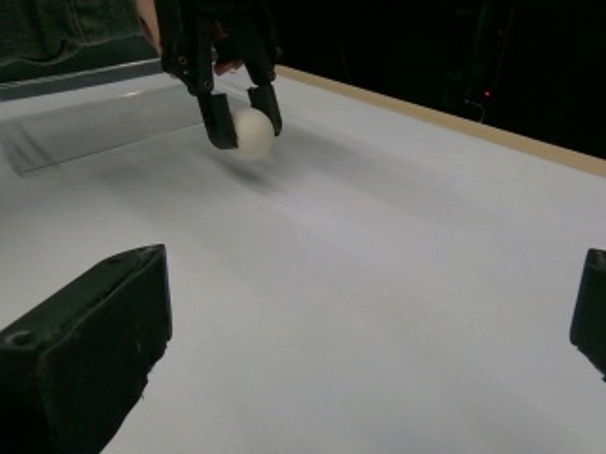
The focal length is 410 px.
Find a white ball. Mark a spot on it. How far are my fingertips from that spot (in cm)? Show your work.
Where the fingertips would meet: at (361, 250), depth ≈ 11.2 cm
White ball: at (252, 123), depth ≈ 31.2 cm
Ahead = object depth - fingertip depth = 31.2 - 11.2 = 20.0 cm
Right of the fingertips ≈ -6.6 cm
Down from the fingertips ≈ -8.5 cm
Distance = sqrt(ahead^2 + right^2 + down^2) = sqrt(20.0^2 + (-6.6)^2 + (-8.5)^2) = 22.7 cm
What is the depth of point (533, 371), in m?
0.203
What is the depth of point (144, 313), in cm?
7.6
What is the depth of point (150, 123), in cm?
42.7
